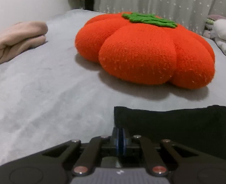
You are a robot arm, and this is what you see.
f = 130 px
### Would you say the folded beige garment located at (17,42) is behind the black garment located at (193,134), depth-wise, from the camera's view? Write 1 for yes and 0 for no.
1

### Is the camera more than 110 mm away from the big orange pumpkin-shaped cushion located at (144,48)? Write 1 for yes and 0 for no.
1

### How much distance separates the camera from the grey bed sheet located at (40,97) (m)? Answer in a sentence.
The grey bed sheet located at (40,97) sits 0.203 m from the camera.

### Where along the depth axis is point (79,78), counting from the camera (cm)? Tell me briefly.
The camera sees point (79,78) at a depth of 25.4 cm.

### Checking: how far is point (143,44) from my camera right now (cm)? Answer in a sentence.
The estimated depth of point (143,44) from the camera is 20.6 cm.

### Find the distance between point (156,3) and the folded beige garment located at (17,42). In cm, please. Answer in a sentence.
The real-world distance between point (156,3) and the folded beige garment located at (17,42) is approximately 197.2 cm.

